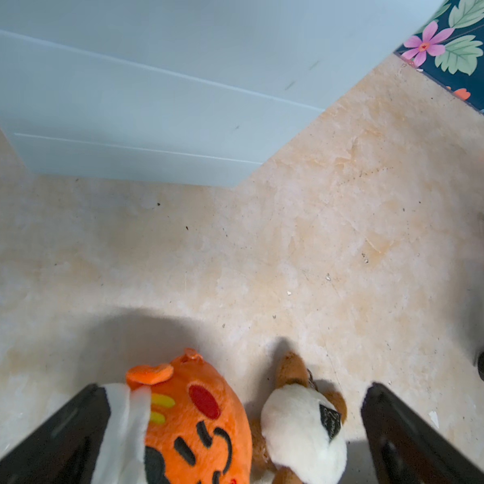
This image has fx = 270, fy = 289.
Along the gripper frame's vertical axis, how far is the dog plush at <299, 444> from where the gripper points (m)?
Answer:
Down: 0.097 meters.
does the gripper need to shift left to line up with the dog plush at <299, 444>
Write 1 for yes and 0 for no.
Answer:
0
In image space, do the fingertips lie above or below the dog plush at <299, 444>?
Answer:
Above.
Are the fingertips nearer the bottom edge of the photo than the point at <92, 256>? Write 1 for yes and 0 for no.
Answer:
1.
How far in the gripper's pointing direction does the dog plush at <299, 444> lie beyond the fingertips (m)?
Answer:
0.037 meters.
